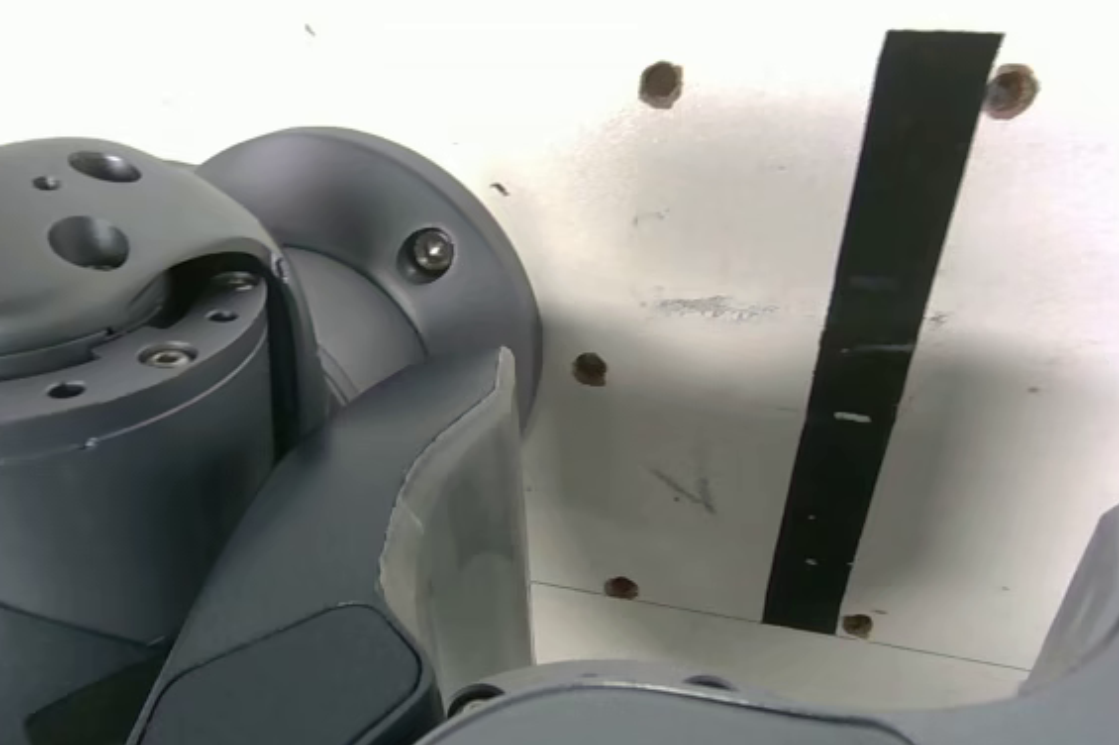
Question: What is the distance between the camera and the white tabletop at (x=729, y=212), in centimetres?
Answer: 16.6

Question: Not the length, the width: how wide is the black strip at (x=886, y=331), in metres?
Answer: 0.020

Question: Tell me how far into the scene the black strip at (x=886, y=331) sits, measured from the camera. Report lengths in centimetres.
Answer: 17.0

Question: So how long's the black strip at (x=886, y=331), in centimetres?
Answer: 14.8

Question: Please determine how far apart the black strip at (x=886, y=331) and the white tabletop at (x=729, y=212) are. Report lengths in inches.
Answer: 1.7

